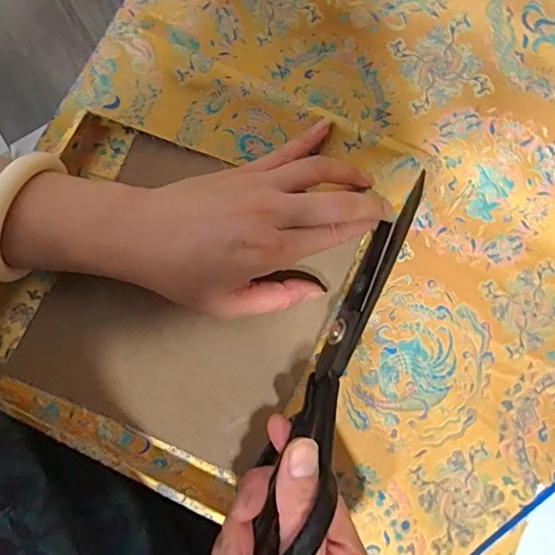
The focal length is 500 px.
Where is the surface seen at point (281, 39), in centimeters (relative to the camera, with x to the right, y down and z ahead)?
(0.3, -17.9, 35.2)

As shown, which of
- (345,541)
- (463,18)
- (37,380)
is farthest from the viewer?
(37,380)

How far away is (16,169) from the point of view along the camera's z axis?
27.2 cm

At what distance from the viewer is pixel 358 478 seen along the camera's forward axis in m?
0.34

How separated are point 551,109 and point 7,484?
36.7cm

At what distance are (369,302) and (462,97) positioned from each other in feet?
0.52

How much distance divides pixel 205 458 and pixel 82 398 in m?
0.09

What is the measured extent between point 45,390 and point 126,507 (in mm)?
90

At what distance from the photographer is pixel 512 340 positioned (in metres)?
0.35

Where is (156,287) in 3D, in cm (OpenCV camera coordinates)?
(-7.0, 0.5, 29.3)

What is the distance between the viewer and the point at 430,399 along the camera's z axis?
1.126 feet

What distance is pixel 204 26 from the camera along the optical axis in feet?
1.18

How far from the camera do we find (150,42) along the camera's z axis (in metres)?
0.33

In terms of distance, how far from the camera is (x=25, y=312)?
337 mm

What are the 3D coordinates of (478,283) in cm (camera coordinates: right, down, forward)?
(14.0, 0.2, 35.0)

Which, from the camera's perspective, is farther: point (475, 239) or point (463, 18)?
point (475, 239)

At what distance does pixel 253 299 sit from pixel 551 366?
0.21 m

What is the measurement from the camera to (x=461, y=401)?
1.127 feet

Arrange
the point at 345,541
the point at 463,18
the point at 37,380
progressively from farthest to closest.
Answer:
1. the point at 37,380
2. the point at 463,18
3. the point at 345,541

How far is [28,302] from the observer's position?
1.107ft

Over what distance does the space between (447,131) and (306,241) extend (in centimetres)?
14.6

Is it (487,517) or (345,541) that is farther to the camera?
(487,517)
